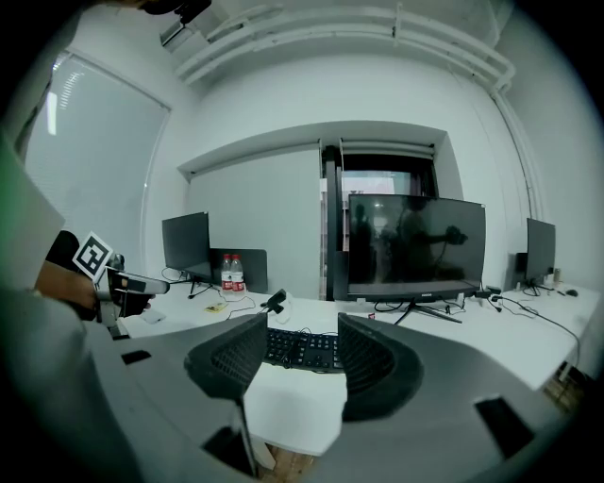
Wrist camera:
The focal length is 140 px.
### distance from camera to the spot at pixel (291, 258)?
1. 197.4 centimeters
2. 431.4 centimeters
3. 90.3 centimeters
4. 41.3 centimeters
3.

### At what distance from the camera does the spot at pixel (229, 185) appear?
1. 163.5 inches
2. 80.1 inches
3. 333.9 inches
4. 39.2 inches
4.

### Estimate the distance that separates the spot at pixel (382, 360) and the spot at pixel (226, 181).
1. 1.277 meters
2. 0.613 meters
1.

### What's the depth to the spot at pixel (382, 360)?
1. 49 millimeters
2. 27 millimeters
1.

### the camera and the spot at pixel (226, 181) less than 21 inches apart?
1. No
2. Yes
1.

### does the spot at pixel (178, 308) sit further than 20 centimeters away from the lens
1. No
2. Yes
2.

